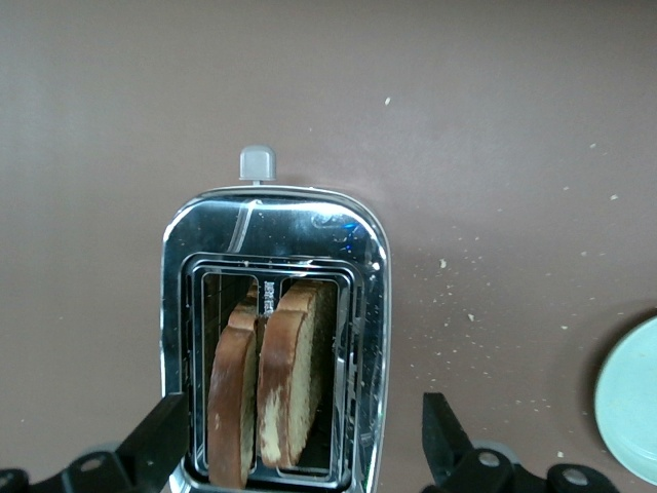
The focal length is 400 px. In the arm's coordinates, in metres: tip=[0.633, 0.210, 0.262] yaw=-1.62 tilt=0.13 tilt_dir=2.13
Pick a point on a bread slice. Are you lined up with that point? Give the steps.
Bread slice: pixel (295, 354)
Spot straight below the gripper: (333, 315)
Error right in the picture ≈ -0.016 m
Error up in the picture ≈ -0.003 m
Picture right, in the arm's axes = (cos(yaw), sin(yaw)) = (cos(-1.62), sin(-1.62)) = (-0.049, -0.999)
Picture up, in the arm's axes = (-sin(yaw), cos(yaw)) = (0.999, -0.049)
Move = error right * picture right + error up * picture up = -0.016 * (-0.049, -0.999) + (-0.003) * (0.999, -0.049) = (-0.002, 0.016) m
Goal = tip + move = (0.633, 0.210) + (-0.002, 0.016) = (0.631, 0.226) m
Length of the move = sqrt((-0.002)^2 + 0.016^2) = 0.016 m
Lined up (within 0.02 m)? 0.016 < 0.02, so yes
